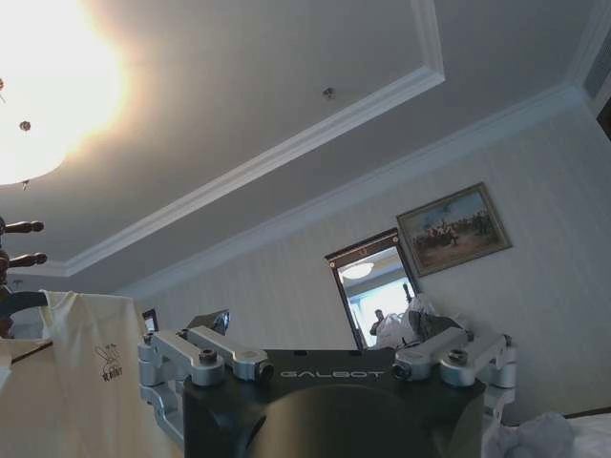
[request] Could you check if pixel x=366, y=65 is closer to the camera than 200 centimetres? Answer yes or no.
[reply] no
[request] If I drew a straight line from pixel x=109, y=266 to pixel x=320, y=212, how long would it be (centimetres)? Round it. Reply in plain English.
[reply] The Euclidean distance from pixel x=109, y=266 to pixel x=320, y=212 measures 229 centimetres.
[request] Roughly how far is pixel x=323, y=172 from pixel x=366, y=65 in the actual scene (centimetres)? Round it. Reply in plain English.
[reply] The distance separating pixel x=323, y=172 and pixel x=366, y=65 is roughly 110 centimetres.
[request] Give me the range from the camera to pixel x=320, y=212. Report lengths in centimetres. Round it. Reply in plain English.
[reply] The z-distance from the camera to pixel x=320, y=212 is 387 centimetres.
